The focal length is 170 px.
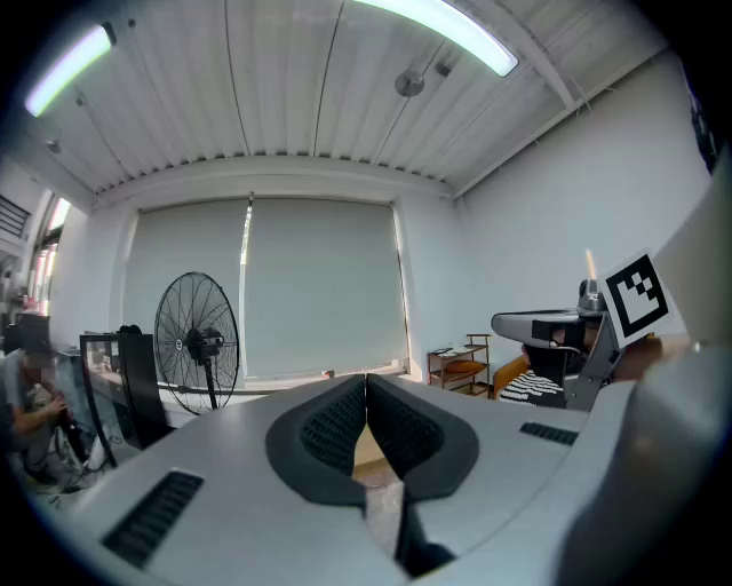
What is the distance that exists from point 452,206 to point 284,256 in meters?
2.725

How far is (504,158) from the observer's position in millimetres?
1616

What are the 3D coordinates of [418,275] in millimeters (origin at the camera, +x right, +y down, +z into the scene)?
(668, -161, 2117)

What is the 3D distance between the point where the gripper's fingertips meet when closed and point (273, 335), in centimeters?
195.2

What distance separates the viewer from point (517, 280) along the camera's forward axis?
182.5cm

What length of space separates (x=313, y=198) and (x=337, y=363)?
2.104 meters

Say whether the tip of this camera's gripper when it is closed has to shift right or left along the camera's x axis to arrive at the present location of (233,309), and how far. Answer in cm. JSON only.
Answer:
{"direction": "left", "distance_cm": 144.1}

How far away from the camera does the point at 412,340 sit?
2.103 metres

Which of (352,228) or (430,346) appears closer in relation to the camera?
(430,346)

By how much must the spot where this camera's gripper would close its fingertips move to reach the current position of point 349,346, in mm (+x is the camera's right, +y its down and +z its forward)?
(-184, 622, 1842)

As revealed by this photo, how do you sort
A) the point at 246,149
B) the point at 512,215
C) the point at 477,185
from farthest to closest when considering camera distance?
1. the point at 477,185
2. the point at 512,215
3. the point at 246,149

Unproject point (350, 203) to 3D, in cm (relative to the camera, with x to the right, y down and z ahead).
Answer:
(-19.5, -118.4, 227.5)

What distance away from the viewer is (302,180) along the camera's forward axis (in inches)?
76.03

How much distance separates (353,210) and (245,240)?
4.748 ft

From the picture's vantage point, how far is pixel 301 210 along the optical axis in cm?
204.8

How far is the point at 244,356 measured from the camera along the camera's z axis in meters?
1.592

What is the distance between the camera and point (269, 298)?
5.830ft

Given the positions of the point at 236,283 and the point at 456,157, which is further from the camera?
the point at 456,157

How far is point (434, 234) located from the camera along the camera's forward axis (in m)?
2.343

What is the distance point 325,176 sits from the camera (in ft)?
6.511

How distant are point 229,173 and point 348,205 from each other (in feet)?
5.190

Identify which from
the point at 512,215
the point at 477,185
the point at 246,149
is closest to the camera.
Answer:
the point at 246,149

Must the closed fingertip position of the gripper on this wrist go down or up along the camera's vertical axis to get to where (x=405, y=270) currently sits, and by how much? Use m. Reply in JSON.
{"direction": "up", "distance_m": 0.282}

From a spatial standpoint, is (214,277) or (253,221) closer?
(214,277)

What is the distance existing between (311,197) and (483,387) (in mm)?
3477

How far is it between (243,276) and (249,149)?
152.9 centimetres

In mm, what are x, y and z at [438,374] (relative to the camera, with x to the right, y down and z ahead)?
(858, 1009, 1807)
